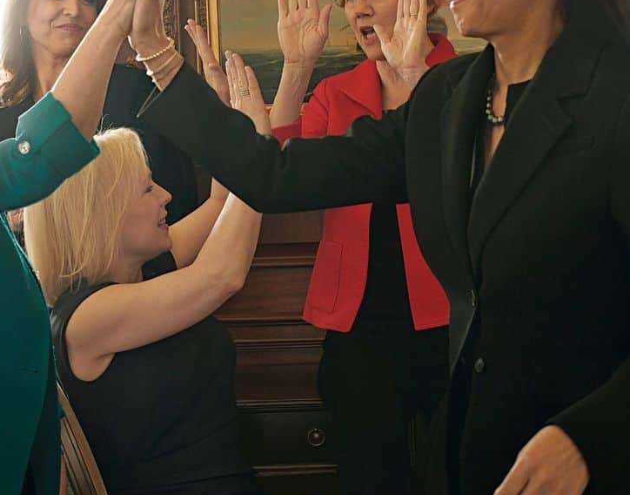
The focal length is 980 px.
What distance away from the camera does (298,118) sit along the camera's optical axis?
8.22 ft

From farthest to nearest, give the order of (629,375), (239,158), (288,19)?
(288,19) → (239,158) → (629,375)

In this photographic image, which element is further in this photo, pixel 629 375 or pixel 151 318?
pixel 151 318

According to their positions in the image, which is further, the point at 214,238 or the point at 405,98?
the point at 405,98

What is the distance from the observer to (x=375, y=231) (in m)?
2.27

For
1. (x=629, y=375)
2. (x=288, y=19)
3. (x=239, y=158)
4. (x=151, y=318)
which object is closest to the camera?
(x=629, y=375)

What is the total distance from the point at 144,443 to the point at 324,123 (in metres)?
1.04

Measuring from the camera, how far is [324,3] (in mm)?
2976

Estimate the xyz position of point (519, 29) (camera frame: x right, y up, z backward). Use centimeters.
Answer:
(27, 29, -130)

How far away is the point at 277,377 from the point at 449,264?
1.47 metres

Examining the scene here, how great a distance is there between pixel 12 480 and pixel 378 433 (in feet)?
2.93

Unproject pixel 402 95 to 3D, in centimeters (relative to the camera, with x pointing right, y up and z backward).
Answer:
(21, 37, -239)

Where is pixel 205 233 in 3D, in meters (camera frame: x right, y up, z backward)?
(-0.25, 0.03, -2.22)

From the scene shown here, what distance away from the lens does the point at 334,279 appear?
7.44ft

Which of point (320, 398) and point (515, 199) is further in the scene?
point (320, 398)

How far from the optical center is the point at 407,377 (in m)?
2.20

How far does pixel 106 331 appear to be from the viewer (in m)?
1.76

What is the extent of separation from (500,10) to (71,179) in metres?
0.93

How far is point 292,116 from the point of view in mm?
2406

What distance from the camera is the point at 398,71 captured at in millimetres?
2285

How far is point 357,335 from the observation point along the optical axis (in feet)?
7.31

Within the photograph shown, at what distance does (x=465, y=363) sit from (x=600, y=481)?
0.75ft

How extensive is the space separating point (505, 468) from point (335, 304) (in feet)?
3.45
